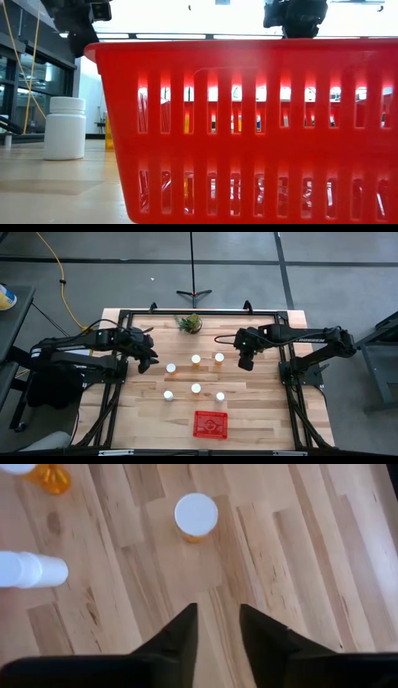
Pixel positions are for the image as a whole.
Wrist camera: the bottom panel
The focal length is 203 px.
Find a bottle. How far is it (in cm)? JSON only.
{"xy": [196, 515], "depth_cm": 21.1}
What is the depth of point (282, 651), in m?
0.061
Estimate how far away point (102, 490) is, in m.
0.271
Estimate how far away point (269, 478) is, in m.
0.283
